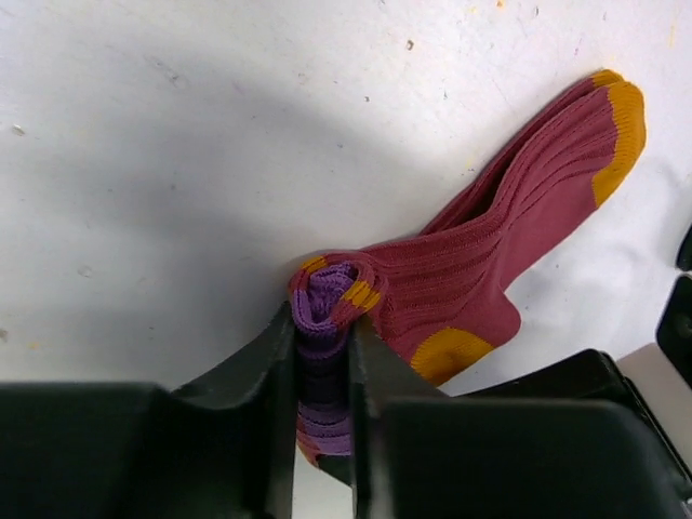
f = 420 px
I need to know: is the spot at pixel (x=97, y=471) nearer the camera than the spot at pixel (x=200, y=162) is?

Yes.

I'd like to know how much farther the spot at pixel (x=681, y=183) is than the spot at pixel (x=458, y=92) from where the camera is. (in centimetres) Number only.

16.0

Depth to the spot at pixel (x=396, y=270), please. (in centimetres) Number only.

16.7

